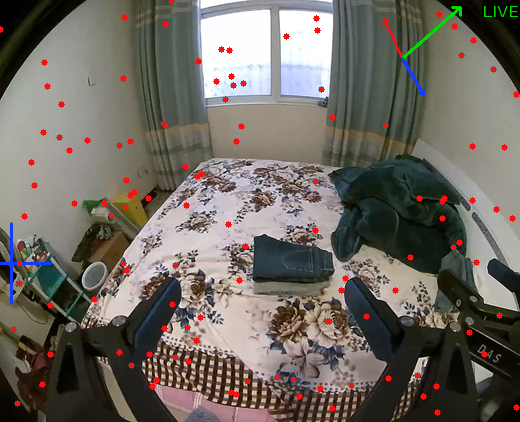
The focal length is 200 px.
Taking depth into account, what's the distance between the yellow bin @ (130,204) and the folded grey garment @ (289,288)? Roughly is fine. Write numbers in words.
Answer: one hundred sixty-two centimetres
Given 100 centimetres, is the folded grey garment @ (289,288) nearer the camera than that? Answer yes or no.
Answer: yes
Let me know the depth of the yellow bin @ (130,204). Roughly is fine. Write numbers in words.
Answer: one hundred fifty-four centimetres
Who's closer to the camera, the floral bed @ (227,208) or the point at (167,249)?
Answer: the point at (167,249)
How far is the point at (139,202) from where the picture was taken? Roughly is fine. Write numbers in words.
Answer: one hundred sixty-six centimetres
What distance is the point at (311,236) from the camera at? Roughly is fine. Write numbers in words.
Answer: one hundred centimetres
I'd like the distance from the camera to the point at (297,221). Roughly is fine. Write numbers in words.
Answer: one hundred nine centimetres
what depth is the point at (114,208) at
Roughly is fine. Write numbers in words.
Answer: one hundred thirty centimetres
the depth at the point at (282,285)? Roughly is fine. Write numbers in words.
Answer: seventy-three centimetres
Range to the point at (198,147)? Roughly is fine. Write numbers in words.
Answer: one hundred ninety-two centimetres
